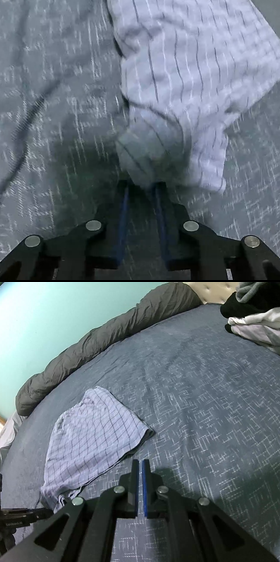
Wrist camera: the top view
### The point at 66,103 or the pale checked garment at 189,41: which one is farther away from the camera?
The pale checked garment at 189,41 is farther.

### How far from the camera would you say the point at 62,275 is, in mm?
The camera is 45mm from the point at 62,275.

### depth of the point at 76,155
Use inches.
I'd say 3.9in.

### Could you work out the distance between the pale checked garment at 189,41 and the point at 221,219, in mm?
About 122mm, straight-line.

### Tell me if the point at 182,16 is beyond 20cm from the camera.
no

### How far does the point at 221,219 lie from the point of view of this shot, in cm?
Estimated at 11.9cm.

